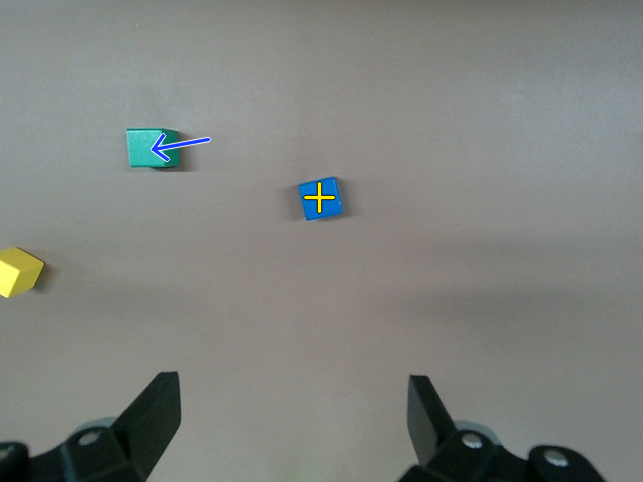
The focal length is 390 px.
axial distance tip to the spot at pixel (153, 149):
36 centimeters.
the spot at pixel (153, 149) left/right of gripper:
Left.
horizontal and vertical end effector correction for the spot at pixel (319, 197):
Right by 1 centimeter, up by 8 centimeters.
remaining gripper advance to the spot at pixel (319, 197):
36 centimeters.
